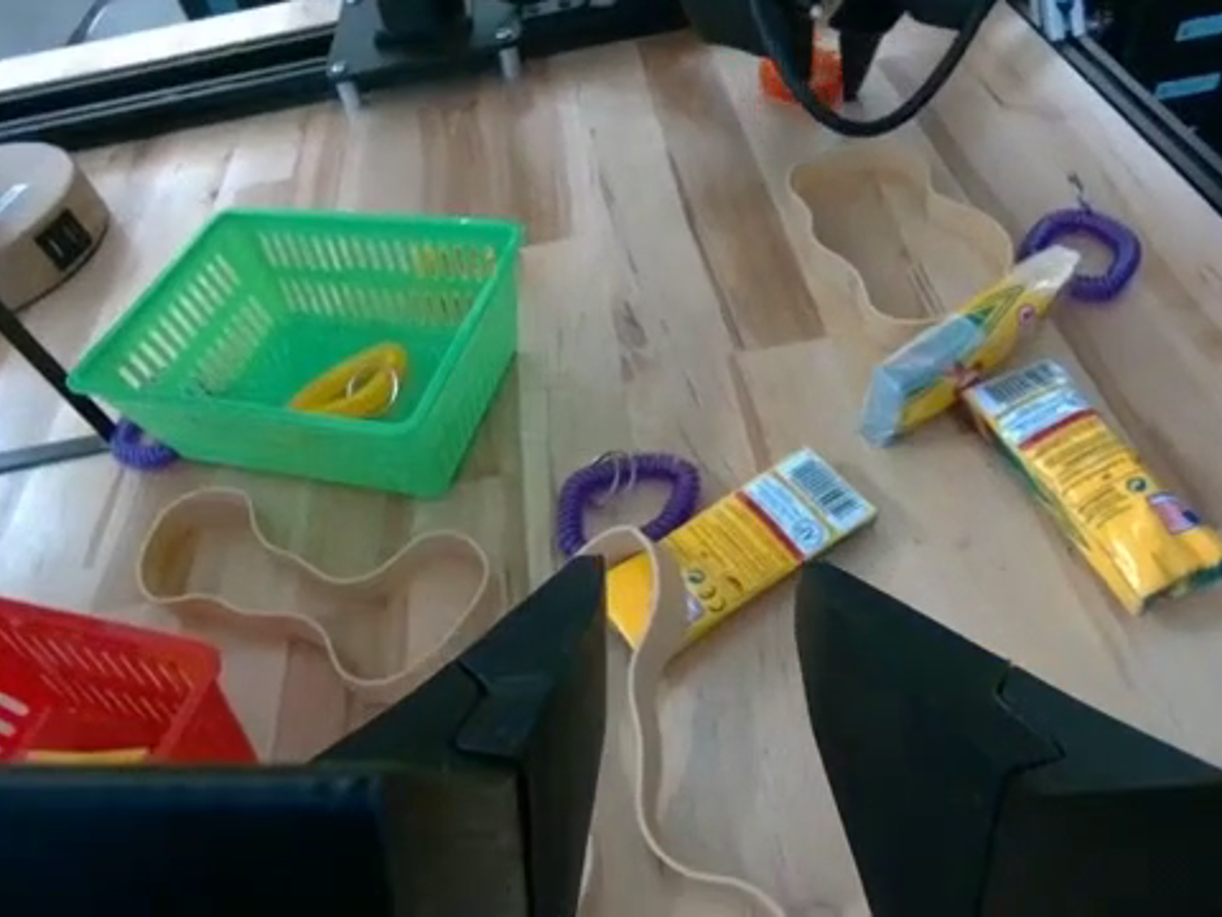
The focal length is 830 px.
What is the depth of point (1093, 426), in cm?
27.1
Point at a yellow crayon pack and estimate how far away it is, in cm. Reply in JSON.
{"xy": [1141, 536], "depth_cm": 24.6}
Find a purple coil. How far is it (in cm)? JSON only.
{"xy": [614, 469], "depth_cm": 31.3}
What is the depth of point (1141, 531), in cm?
24.6
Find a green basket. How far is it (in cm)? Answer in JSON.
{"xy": [294, 284], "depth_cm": 38.6}
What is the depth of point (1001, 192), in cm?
39.1
